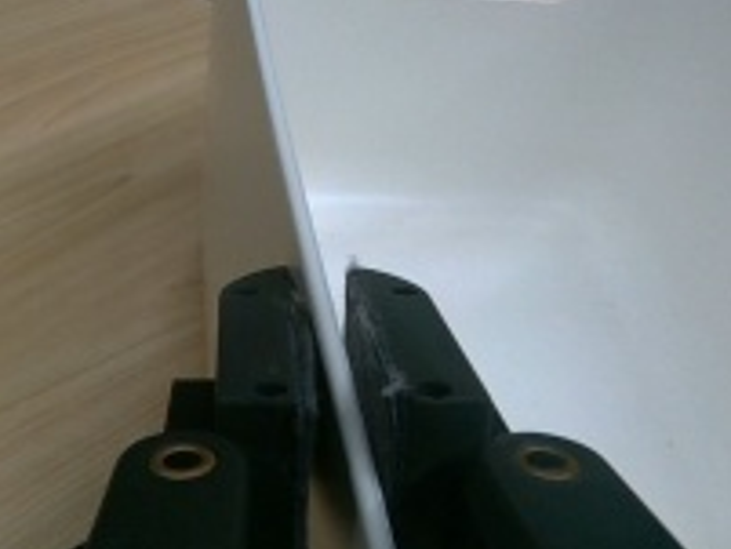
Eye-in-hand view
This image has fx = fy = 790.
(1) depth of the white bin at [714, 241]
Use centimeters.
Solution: The depth is 28.0 cm.
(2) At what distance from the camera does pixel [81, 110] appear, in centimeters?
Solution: Pixel [81, 110] sits about 33.2 cm away.
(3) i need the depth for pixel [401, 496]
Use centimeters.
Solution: 7.9 cm, roughly.
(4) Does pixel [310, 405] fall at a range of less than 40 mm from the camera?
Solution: Nope
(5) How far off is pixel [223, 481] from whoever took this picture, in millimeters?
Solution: Somewhere near 68 mm.
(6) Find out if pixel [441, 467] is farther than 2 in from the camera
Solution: Yep
